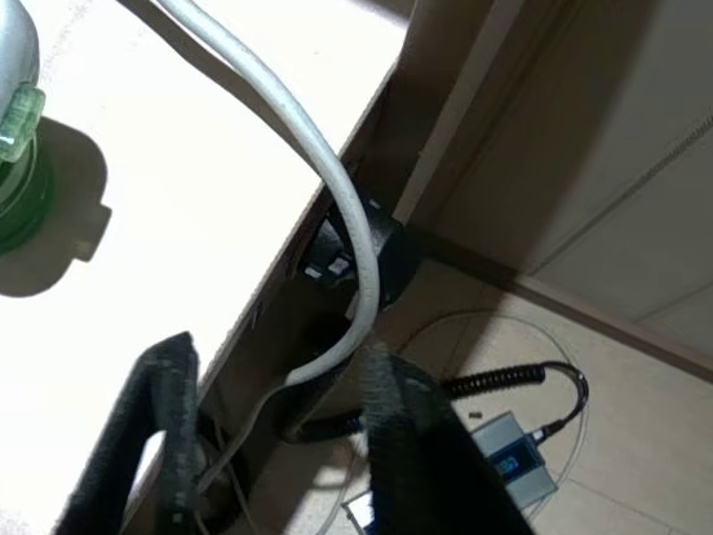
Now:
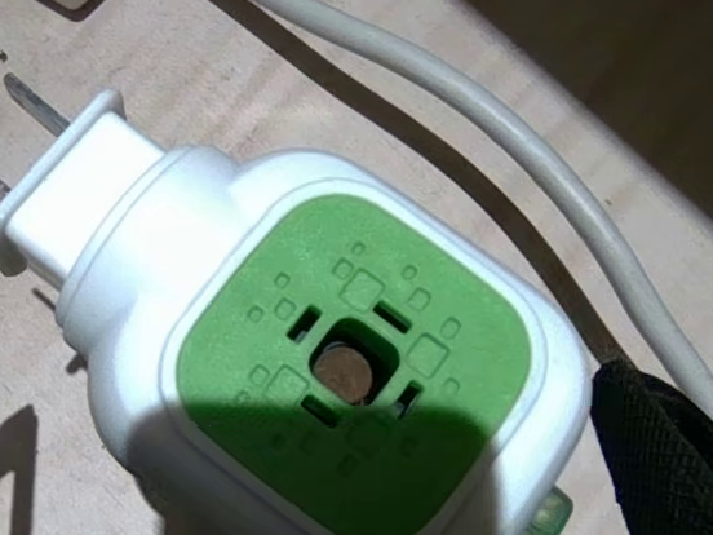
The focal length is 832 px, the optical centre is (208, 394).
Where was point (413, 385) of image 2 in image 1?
out of view
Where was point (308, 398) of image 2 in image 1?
out of view
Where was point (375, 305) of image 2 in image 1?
out of view
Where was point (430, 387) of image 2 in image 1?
out of view
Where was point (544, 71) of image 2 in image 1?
out of view
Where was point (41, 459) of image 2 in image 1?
out of view
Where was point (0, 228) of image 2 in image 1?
out of view
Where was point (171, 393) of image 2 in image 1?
out of view
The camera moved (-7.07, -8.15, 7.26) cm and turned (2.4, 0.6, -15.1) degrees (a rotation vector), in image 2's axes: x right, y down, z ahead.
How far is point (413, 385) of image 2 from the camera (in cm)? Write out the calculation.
In image 1: out of view, so can't triangulate
Estimated depth ≈ 9.9 cm
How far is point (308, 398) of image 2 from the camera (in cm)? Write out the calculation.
In image 1: out of view, so can't triangulate
Estimated depth ≈ 9.9 cm
